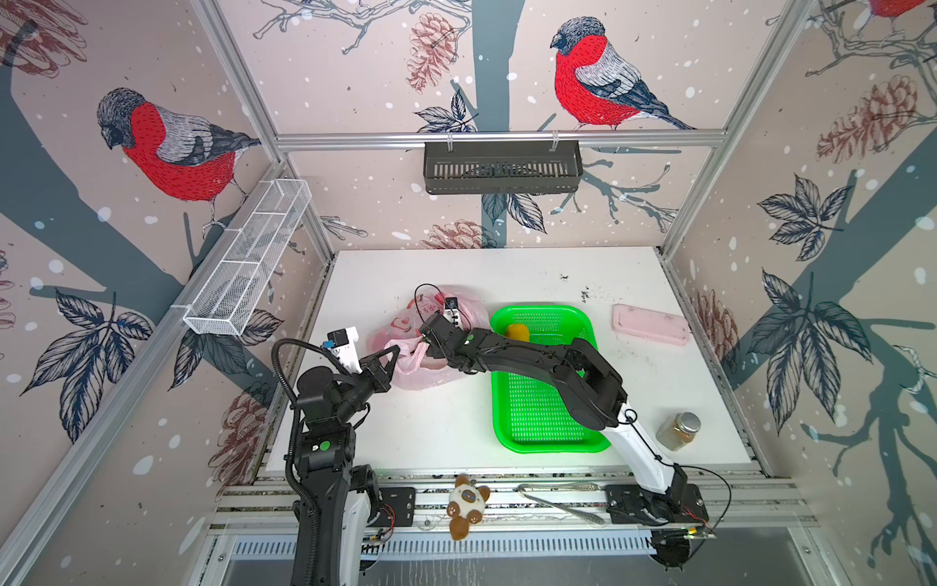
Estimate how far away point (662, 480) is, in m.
0.624
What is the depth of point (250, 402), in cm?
86.7
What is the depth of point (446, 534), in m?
0.716
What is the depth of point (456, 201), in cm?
115.2
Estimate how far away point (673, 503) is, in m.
0.631
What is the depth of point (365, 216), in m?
1.176
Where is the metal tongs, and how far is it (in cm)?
(521, 489), 77.0 cm
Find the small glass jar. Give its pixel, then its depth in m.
(682, 431), 0.753 m
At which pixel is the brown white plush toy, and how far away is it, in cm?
(467, 502), 72.6 cm
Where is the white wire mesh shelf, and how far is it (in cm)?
(225, 302), 71.8 cm
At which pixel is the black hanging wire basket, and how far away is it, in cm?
(450, 167), 97.4 cm
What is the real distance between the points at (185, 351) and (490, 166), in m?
0.884
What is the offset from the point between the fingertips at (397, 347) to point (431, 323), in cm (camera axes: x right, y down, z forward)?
7.7, -5.6, -1.8
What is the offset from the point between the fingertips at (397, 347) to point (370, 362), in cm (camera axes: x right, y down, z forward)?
-2.6, 0.8, -9.8
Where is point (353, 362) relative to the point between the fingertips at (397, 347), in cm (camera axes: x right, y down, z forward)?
-6.4, 1.1, -8.5
